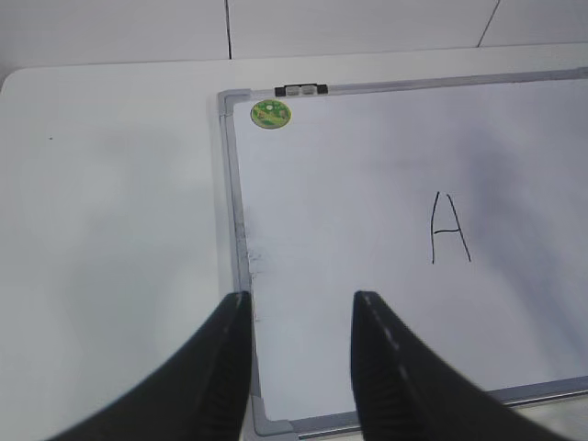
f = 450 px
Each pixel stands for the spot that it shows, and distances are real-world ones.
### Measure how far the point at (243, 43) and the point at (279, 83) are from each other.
8.1cm

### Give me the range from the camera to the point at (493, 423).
6.5cm

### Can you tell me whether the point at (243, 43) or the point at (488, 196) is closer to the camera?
the point at (488, 196)

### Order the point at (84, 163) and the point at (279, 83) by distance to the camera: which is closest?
the point at (84, 163)

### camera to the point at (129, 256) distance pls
50.4cm

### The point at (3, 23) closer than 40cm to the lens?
no

